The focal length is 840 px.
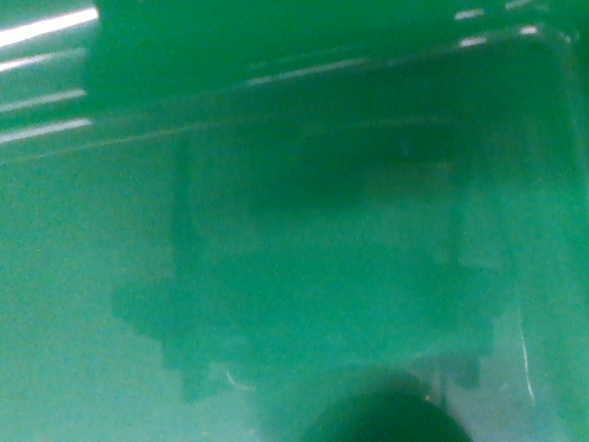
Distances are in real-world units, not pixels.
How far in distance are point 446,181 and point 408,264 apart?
0.073ft

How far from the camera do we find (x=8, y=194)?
0.204 meters

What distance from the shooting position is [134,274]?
205 millimetres

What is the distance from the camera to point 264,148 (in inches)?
7.96

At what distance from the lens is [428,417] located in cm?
20.7

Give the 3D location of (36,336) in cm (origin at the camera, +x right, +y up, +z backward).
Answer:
(-6.1, -2.7, -20.6)

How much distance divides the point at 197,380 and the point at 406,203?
66 mm

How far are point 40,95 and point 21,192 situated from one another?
2.3 cm

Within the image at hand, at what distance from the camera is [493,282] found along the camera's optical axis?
20.4 cm

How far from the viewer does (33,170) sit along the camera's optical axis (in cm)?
20.3

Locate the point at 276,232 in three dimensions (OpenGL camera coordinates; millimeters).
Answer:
(-4, -3, -204)

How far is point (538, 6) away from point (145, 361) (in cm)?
12.6

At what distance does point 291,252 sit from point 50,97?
0.066m

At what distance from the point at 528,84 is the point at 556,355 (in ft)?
0.220

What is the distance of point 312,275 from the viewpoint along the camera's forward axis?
0.670ft

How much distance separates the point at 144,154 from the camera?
203mm

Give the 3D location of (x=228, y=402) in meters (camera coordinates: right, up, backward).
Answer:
(-0.016, -0.044, -0.207)

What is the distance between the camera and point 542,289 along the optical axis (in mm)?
204
